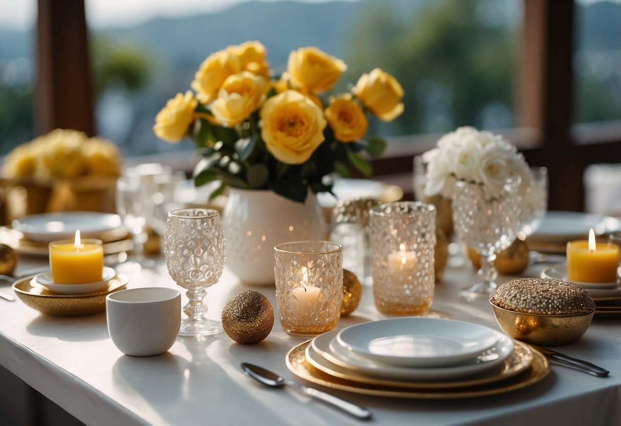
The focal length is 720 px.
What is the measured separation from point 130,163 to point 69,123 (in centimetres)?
30

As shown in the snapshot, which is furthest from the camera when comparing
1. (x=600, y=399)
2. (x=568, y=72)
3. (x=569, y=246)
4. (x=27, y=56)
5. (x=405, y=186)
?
(x=568, y=72)

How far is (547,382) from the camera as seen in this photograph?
2.75 feet

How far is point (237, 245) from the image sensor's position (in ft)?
4.42

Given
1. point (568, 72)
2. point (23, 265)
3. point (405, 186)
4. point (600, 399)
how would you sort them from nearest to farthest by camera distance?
point (600, 399) → point (23, 265) → point (405, 186) → point (568, 72)

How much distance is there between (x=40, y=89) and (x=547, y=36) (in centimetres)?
298

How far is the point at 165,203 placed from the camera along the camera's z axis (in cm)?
157

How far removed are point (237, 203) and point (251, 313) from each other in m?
0.41

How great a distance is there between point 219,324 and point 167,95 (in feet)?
9.87

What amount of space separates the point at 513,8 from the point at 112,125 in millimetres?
2987

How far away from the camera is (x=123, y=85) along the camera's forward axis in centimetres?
374

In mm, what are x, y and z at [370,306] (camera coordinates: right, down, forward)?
(104, 161, 1240)

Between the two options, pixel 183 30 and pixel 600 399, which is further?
pixel 183 30

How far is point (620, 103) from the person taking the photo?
232 inches

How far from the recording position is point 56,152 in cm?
206

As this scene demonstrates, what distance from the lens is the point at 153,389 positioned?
0.85 m

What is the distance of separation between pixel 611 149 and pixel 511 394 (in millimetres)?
4261

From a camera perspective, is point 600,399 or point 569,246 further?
point 569,246

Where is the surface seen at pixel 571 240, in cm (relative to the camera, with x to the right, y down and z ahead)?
(57, 6, 159)

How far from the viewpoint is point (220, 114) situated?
1.26 metres

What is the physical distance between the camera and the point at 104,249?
1630 millimetres

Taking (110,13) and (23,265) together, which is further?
(110,13)

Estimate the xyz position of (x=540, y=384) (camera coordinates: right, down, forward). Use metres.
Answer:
(0.26, 0.20, 0.83)
